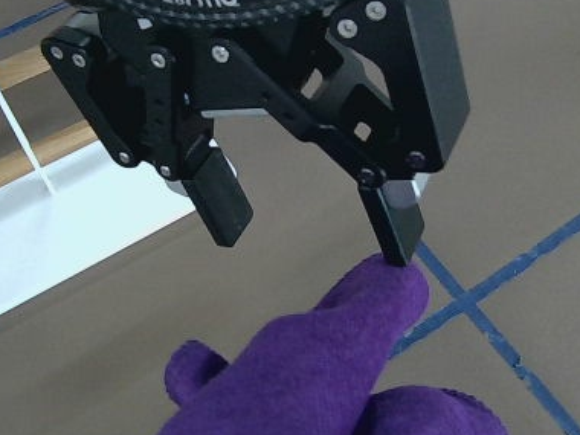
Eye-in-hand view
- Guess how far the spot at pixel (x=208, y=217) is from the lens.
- About 26.6 cm.
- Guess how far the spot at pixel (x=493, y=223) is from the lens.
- About 50.5 cm.
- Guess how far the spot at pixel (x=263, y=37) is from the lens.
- About 20.6 cm.
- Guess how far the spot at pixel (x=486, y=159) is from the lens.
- About 53.2 cm.
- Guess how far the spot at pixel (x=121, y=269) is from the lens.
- About 48.7 cm.
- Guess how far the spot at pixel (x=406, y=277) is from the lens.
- About 23.9 cm.
